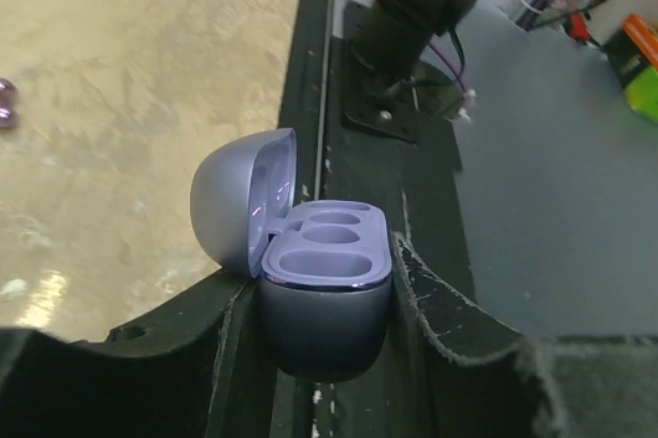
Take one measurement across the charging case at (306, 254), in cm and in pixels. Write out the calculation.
True size ≈ 5.4 cm
Endpoints: (236, 142), (374, 360)
Apparent size = √((374 − 236)² + (360 − 142)²) = 258 px
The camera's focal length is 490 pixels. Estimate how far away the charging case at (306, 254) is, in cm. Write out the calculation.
Depth = focal length × true size / apparent size = 490 × 5.4 / 258 = 10.3 cm
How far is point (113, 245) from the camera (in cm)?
25.3
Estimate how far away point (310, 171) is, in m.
0.35
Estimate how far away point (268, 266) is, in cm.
9.8
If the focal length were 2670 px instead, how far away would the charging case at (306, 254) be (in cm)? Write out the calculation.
Depth = focal length × true size / apparent size = 2670 × 5.4 / 258 = 55.9 cm
